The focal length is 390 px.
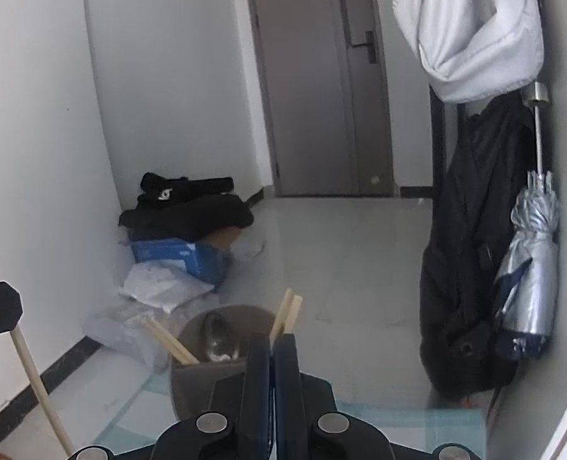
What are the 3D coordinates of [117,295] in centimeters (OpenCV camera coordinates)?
(-63.6, 24.8, 138.5)

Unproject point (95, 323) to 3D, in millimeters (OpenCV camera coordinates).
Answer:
(-654, 323, 1217)

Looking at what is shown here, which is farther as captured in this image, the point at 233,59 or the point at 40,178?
the point at 233,59

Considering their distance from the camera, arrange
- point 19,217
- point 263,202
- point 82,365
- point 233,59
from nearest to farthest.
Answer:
1. point 19,217
2. point 82,365
3. point 233,59
4. point 263,202

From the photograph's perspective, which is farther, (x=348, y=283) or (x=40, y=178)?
(x=348, y=283)

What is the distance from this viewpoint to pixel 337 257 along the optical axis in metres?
1.789

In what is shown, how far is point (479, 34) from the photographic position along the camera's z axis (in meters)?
0.356

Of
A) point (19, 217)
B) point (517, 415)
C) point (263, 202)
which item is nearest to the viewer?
point (517, 415)

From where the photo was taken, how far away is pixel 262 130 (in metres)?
2.628

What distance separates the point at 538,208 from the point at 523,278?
8.3 centimetres

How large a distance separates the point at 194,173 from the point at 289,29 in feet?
3.969

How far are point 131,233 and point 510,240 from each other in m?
1.298

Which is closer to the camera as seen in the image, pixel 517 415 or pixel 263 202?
pixel 517 415

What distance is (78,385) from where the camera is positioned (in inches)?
42.20

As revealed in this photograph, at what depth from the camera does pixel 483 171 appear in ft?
1.417

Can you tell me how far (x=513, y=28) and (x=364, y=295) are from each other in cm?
121.4

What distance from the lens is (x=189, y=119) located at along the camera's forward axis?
189.2 centimetres

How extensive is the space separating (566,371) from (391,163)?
2.266 m

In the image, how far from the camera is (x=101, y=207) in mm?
1311

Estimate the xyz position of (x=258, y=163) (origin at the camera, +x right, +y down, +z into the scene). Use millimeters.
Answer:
(-171, -468, 2714)

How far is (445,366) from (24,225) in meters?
1.162

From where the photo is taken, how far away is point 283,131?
8.664 ft

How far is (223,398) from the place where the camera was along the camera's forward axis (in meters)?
0.088
